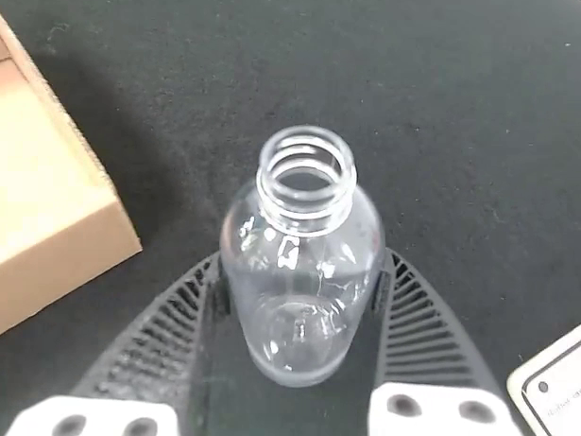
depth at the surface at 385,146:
9.4 in.
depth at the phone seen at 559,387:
7.5 in.
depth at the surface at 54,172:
8.4 in.
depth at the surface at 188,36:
10.2 in.
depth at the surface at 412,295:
4.5 in.
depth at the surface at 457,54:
10.8 in.
